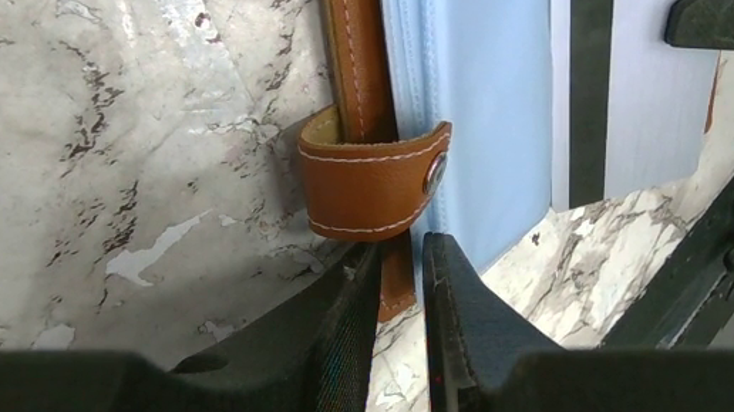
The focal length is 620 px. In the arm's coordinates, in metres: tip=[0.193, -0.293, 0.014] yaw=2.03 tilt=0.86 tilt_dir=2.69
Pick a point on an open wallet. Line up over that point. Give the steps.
Open wallet: at (350, 6)
Going straight down, the gripper lands at: (399, 246)
Offset right in the image: about -0.013 m
Offset up in the image: about 0.058 m
Image right, in the arm's axes = (cos(yaw), sin(yaw)) = (cos(2.03), sin(2.03)) = (-0.443, 0.896)
Image up, in the arm's axes = (-sin(yaw), cos(yaw)) = (-0.896, -0.443)
Move = offset right * image right + offset up * image up = -0.013 * (-0.443, 0.896) + 0.058 * (-0.896, -0.443) = (-0.046, -0.037) m
New position = tip + move = (0.193, -0.293) + (-0.046, -0.037) = (0.147, -0.330) m
Length of the move = sqrt((-0.046)^2 + (-0.037)^2) = 0.059 m
Lined up before moving (within 0.02 m)? 0.059 >= 0.02, so no
